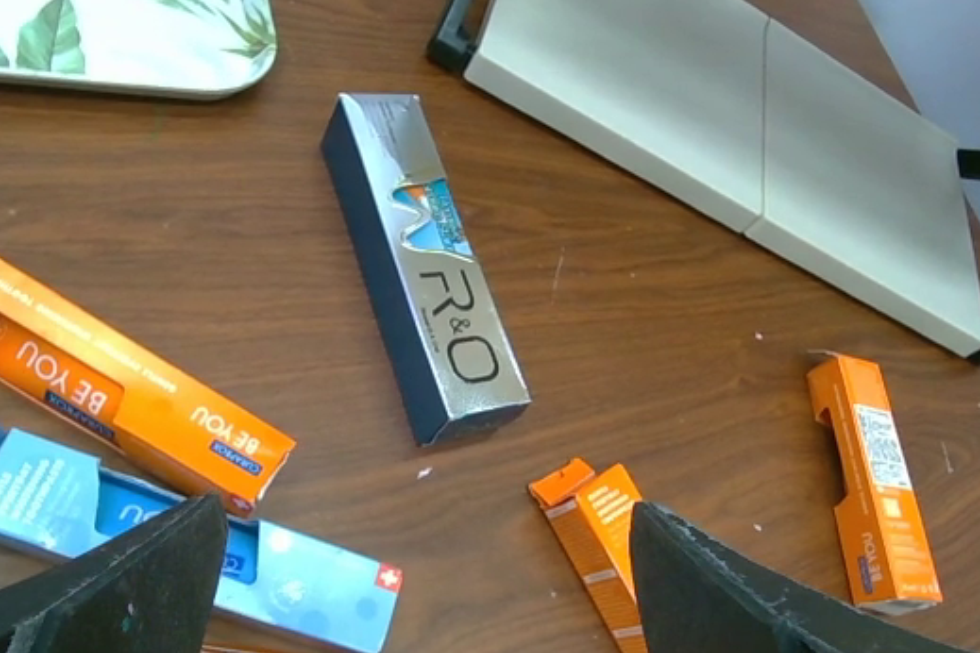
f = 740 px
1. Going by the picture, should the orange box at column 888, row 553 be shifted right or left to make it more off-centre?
Right.
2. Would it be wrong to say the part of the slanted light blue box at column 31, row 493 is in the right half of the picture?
Yes.
